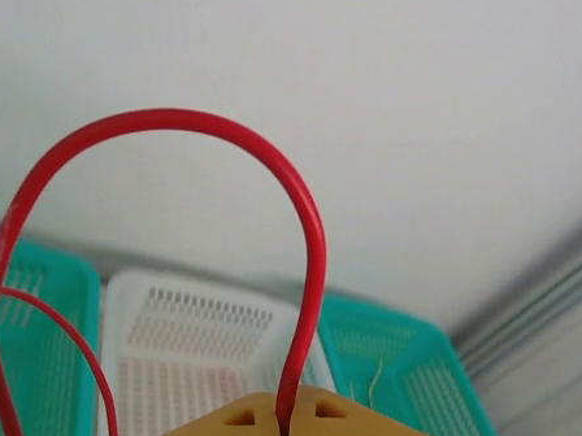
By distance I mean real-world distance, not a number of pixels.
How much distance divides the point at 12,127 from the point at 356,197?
1.436 ft

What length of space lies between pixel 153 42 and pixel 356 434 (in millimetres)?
504

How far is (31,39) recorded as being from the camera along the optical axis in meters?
0.479

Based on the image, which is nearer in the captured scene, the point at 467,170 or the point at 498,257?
the point at 467,170

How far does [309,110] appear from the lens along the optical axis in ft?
1.979

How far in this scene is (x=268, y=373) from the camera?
652 mm

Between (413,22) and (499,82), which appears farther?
(499,82)

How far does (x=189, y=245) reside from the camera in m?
0.707

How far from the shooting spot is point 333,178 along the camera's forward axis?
0.683m

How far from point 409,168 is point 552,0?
25.3 centimetres

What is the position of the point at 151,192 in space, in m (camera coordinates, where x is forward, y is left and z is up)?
(0.630, 0.175, 0.032)

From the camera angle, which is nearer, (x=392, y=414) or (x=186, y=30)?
(x=186, y=30)

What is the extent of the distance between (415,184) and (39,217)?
503mm

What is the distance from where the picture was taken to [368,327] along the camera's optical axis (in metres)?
0.754

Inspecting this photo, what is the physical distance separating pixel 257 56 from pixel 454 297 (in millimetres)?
631

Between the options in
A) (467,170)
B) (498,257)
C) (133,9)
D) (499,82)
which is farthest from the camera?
(498,257)

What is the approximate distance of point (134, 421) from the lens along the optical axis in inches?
20.60

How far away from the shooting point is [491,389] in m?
0.946

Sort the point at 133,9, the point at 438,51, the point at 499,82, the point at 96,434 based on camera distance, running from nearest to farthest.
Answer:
the point at 96,434
the point at 133,9
the point at 438,51
the point at 499,82

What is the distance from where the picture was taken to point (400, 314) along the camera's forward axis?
0.773 meters

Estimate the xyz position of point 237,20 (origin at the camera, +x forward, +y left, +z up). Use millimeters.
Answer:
(511, 54, 199)

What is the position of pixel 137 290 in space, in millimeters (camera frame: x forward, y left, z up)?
(545, 167, -78)

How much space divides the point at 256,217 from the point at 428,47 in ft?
0.999
